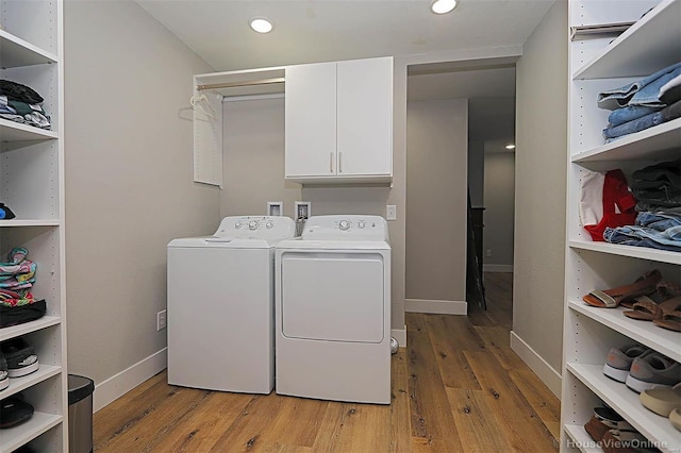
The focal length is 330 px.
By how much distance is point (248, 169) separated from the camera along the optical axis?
9.45 ft

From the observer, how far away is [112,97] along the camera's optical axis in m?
1.83

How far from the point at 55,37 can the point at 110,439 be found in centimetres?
171

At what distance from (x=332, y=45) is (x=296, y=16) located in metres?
0.41

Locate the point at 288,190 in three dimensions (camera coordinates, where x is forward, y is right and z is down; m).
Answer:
(2.81, -0.44, -0.30)

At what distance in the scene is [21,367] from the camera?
1162mm

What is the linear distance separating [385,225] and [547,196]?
1.01 m

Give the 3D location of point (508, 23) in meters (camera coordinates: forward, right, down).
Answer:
(2.17, 1.10, -1.33)

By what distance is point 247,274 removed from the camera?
6.30 ft

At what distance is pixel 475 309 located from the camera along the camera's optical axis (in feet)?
12.5

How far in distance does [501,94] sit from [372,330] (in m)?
2.97

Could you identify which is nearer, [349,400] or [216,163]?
[349,400]

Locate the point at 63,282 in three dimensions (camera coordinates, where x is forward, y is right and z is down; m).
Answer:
(1.25, -1.05, 0.21)

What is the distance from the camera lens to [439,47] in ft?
8.19

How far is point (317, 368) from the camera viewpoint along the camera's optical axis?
1875mm

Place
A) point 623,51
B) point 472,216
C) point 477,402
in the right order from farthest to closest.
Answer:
point 472,216, point 477,402, point 623,51

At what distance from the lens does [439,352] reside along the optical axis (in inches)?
101

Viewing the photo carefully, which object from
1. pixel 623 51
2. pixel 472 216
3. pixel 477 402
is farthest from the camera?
pixel 472 216

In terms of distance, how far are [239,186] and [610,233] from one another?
8.37 ft

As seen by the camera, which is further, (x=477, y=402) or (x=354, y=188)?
(x=354, y=188)

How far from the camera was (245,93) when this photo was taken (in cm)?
280

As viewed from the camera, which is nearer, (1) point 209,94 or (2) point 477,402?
(2) point 477,402

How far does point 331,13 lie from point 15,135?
172 centimetres
